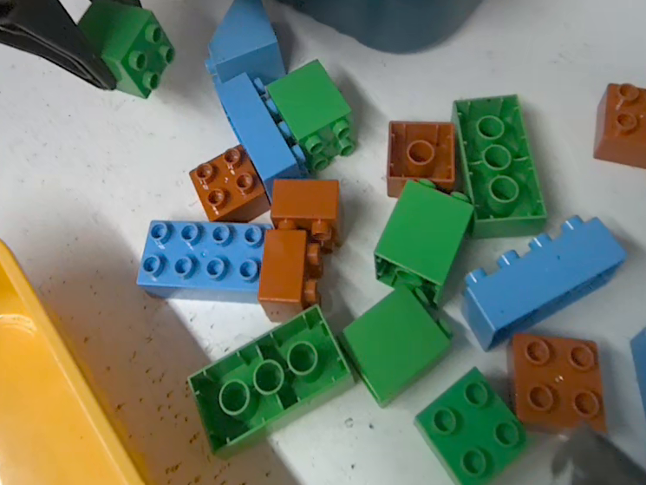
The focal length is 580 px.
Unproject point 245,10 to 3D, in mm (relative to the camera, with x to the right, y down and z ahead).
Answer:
(-46, -129, 327)

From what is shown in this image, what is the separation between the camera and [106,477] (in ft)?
0.89

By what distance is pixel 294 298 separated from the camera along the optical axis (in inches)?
10.22

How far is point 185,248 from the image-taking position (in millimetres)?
288

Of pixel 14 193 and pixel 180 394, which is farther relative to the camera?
pixel 14 193

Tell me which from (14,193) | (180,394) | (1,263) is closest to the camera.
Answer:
(1,263)

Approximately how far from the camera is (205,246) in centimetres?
28.7

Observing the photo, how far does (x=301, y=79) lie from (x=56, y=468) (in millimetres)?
207

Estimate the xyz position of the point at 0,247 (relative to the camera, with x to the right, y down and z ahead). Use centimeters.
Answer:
(-13.8, 0.1, 24.4)

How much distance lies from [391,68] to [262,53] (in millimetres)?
77

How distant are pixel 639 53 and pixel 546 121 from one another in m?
0.07

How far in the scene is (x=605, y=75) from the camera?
0.32m

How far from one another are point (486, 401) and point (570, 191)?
112mm

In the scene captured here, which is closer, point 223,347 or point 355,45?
point 223,347

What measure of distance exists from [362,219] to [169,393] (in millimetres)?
121

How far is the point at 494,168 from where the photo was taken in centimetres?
28.4

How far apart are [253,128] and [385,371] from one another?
0.412ft

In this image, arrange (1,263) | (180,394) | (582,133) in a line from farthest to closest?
(582,133), (180,394), (1,263)

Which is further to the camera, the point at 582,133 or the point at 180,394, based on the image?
the point at 582,133

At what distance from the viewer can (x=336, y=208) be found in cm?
27.4

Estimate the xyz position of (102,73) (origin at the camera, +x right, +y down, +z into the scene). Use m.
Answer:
(-0.111, -0.080, 0.279)

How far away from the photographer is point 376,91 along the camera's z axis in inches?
13.12

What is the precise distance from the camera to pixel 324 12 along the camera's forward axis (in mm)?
330
